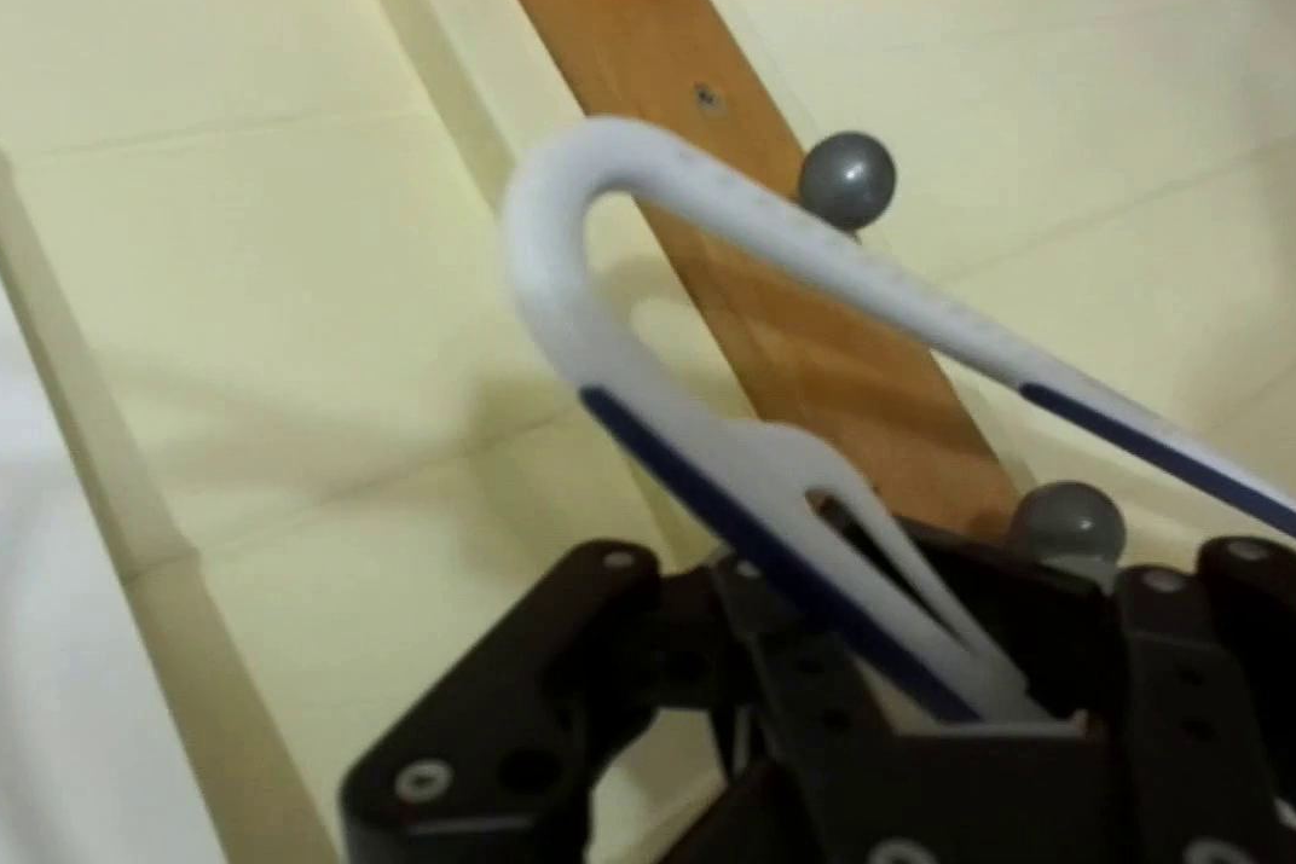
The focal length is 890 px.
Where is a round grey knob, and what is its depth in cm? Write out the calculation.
Location: (849, 167)
Edges: (805, 157), (890, 200)
Size in pixels = √((890 - 805)² + (200 - 157)²) = 95 px
True size ≈ 1.9 cm
Distance from the camera = focal length · true size / size in pixels = 890 · 1.9 / 95 = 17.8 cm
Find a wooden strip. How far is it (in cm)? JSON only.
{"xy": [839, 378], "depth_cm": 19.2}
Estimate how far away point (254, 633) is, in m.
0.158
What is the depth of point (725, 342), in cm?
19.5
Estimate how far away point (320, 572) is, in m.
0.166
